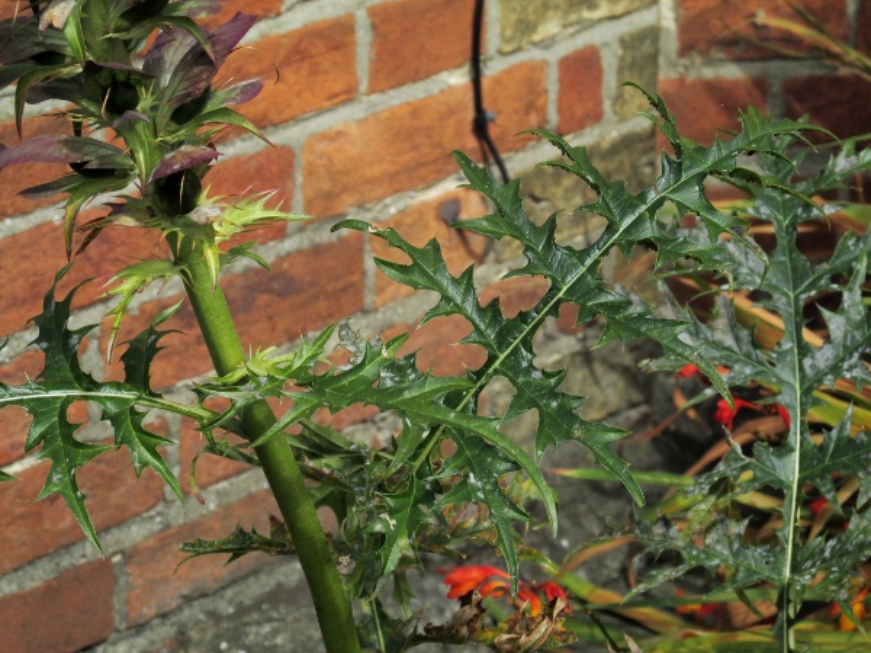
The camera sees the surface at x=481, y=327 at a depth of 100 cm.
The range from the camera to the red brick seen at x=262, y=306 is 154 cm.
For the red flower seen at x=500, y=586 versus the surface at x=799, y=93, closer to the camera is the red flower seen at x=500, y=586.
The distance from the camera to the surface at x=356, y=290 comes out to 160 cm.
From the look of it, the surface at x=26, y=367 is 142 cm from the camera.
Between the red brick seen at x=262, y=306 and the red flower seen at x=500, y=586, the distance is 31 cm.
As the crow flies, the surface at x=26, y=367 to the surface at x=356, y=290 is 30 cm.
